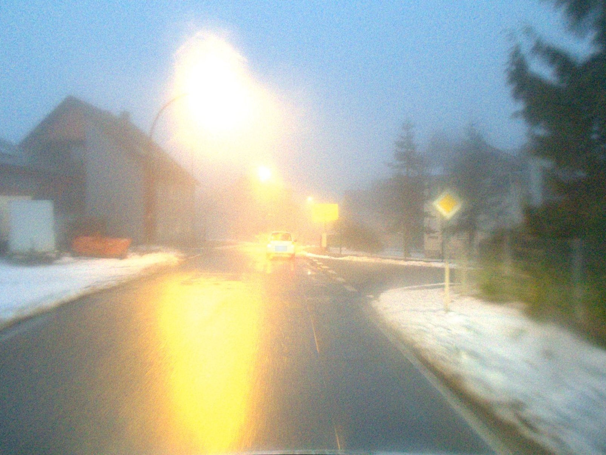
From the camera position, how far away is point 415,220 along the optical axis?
10868 mm

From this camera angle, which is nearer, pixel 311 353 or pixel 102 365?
pixel 102 365

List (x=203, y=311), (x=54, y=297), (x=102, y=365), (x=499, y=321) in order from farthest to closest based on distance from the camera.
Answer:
(x=54, y=297), (x=203, y=311), (x=499, y=321), (x=102, y=365)

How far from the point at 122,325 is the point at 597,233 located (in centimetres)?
692

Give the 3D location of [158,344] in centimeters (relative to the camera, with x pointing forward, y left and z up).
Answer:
(813, 192, -148)

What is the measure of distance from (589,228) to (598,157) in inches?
334

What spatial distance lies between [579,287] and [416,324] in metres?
2.78

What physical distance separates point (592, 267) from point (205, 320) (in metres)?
5.95

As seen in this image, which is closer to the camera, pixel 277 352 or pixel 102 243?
pixel 277 352

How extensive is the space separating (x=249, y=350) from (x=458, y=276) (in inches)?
276

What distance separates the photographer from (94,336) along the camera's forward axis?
855cm

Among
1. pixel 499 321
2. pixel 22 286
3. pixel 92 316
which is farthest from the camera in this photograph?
pixel 22 286

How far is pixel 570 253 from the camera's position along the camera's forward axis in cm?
822

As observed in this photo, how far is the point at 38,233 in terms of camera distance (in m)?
23.6

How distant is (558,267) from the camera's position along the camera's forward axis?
8546mm

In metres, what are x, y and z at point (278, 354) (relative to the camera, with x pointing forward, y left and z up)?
(7.42, 0.30, -1.47)

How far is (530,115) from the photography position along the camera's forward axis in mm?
16195

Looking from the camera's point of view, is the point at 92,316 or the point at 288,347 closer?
the point at 288,347

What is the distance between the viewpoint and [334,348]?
7879mm

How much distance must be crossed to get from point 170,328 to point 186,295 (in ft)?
15.1

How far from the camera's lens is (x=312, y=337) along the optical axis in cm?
878

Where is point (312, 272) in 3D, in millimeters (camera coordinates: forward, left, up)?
(68305, -1036, -4740)

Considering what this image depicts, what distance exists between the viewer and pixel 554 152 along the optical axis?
1585 centimetres
